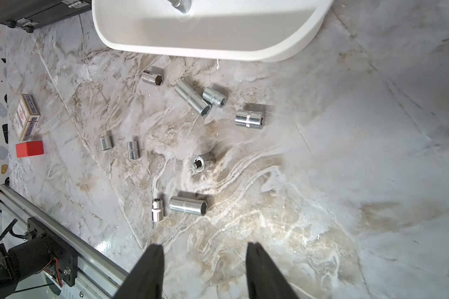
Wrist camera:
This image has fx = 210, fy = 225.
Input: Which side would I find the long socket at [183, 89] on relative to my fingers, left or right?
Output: Left, no doubt.
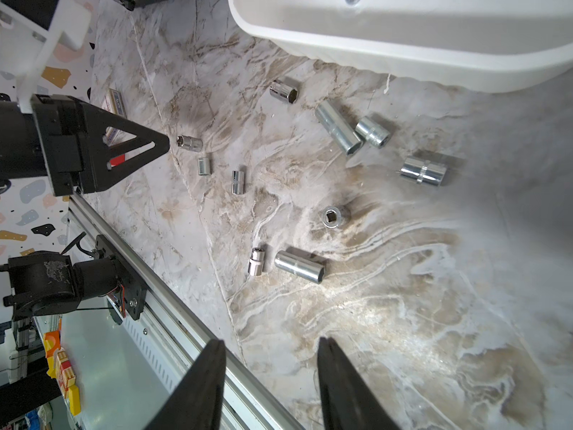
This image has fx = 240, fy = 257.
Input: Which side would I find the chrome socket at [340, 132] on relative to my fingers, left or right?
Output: Right, no doubt.
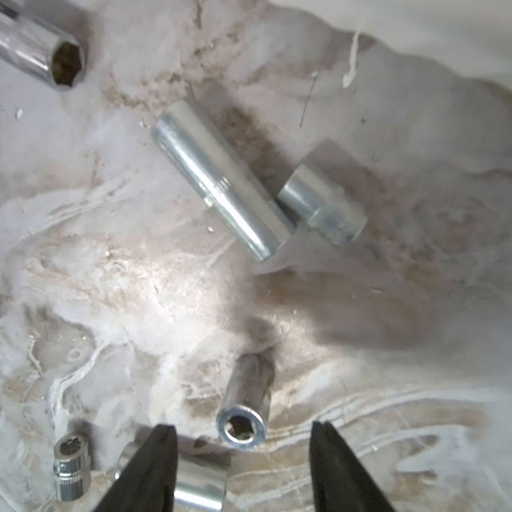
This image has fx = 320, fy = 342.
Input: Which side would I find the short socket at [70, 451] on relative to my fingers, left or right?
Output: Left, no doubt.
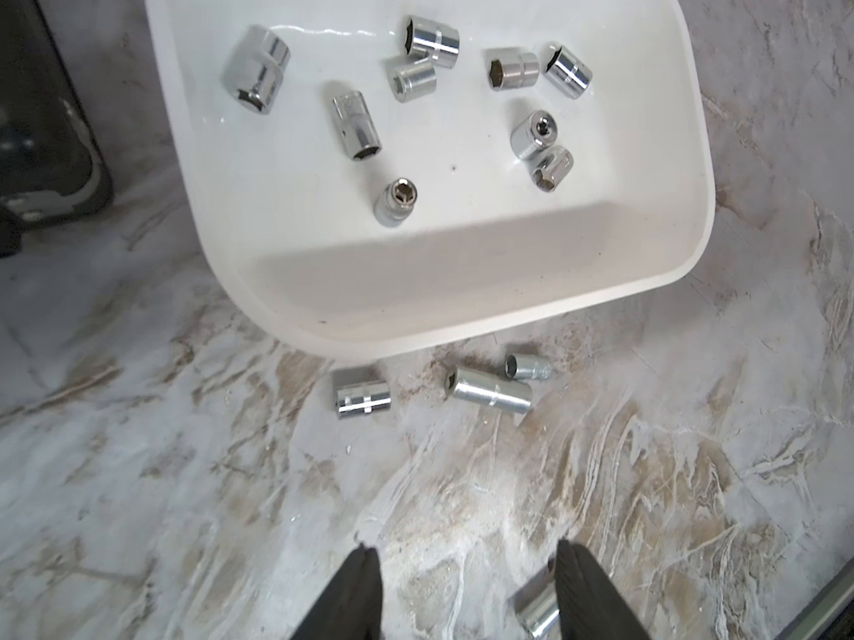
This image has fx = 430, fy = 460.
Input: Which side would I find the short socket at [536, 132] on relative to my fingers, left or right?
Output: Right, no doubt.
